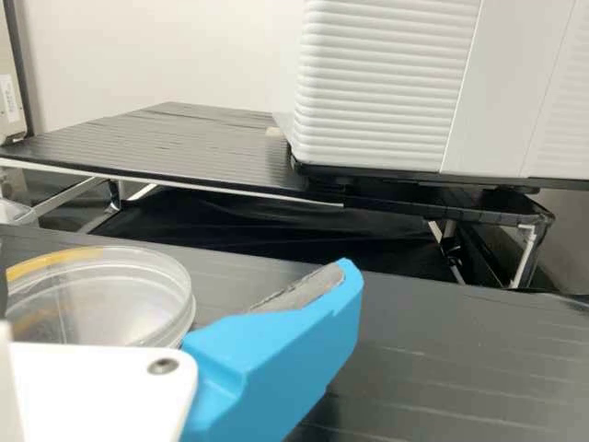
In this image, the depth of the point at (224, 110) is roughly 86.4cm.
Between the point at (495, 13) and the point at (144, 125), the object deeper in the scene is the point at (144, 125).
The distance between the lens and the point at (114, 54) is 99.5cm.
Measured point to point, the point at (144, 125) and the point at (114, 54) are 45.4cm apart.
Seen from the camera, the point at (353, 217) lies at a depth of 77.1cm.
The point at (462, 117) has a depth from the camera of 34.2cm.
Measured from the camera, the point at (587, 147) is 35.7cm away.
The distance of the point at (353, 217) from the point at (495, 13) is about 48.7cm.
